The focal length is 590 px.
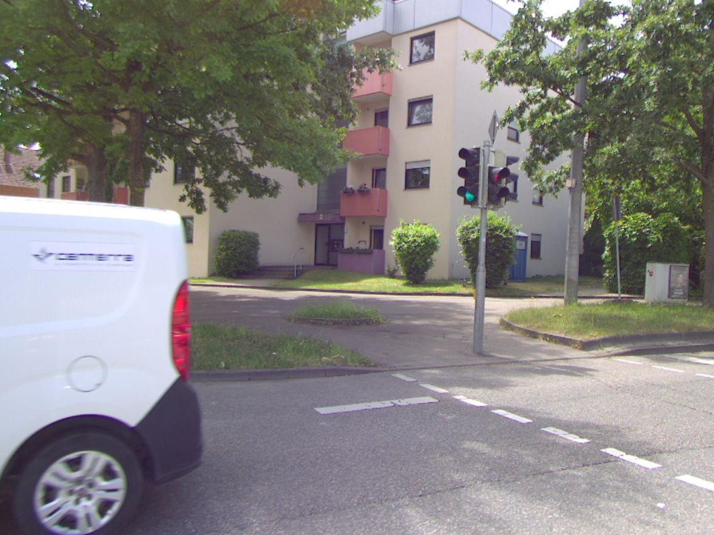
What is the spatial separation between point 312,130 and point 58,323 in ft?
21.1

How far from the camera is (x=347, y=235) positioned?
28985 mm

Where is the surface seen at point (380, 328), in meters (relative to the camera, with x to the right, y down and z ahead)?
(0.47, 1.16, 11.79)

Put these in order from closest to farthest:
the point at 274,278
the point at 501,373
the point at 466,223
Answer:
the point at 274,278
the point at 501,373
the point at 466,223

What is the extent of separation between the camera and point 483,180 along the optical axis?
369 inches

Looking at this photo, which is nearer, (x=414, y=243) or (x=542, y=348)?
(x=542, y=348)

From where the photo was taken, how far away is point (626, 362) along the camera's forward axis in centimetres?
892

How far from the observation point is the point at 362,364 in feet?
26.8

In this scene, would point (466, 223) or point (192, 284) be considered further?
point (466, 223)

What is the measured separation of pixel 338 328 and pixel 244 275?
26.4 feet

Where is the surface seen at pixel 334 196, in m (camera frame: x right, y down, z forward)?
(-1.13, -3.41, 29.78)

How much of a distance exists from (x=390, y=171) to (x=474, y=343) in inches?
723

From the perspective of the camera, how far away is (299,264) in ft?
12.2

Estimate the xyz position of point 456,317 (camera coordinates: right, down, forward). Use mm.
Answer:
(2310, 1117, 13714)

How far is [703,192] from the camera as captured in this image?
14.5m

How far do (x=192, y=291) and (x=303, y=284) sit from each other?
0.70 meters

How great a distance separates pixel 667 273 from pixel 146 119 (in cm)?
1400

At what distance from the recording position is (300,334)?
3693 mm

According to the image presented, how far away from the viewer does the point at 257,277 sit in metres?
3.58

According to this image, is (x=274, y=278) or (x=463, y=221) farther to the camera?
(x=463, y=221)

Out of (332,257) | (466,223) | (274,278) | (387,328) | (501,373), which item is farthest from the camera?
(332,257)

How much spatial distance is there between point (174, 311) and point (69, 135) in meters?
9.69

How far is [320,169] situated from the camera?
10024mm
